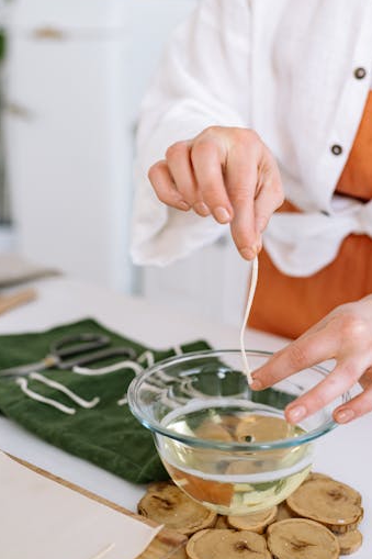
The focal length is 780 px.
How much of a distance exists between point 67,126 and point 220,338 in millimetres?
1826

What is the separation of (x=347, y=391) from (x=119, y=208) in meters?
2.07

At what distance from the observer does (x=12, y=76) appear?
2.84m

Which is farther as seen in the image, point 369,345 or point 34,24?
point 34,24

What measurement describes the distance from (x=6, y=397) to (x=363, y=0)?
0.62m

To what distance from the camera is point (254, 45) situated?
100cm

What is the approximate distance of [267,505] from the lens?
0.64 meters

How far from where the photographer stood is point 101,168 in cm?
264

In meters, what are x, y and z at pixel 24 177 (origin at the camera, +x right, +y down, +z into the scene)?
(-0.59, -0.38, 2.90)

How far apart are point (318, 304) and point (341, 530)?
0.51 meters

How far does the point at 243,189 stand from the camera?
27.6 inches

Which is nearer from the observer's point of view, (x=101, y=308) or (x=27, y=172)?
(x=101, y=308)

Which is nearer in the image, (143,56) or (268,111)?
(268,111)

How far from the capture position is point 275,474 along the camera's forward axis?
612 mm

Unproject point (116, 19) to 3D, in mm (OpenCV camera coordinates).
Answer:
(-219, -825, 2480)

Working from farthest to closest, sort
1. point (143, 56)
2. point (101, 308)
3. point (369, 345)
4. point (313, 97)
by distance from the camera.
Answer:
point (143, 56), point (101, 308), point (313, 97), point (369, 345)

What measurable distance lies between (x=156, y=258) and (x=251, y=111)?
0.24 m

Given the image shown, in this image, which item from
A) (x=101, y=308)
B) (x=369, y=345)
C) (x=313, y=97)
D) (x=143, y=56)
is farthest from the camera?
(x=143, y=56)

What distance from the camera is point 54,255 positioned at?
2892 mm

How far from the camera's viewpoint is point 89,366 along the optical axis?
0.94 meters

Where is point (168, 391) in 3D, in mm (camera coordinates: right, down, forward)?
(-16, 105, 732)

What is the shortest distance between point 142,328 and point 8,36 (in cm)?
265

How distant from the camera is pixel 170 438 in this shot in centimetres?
62
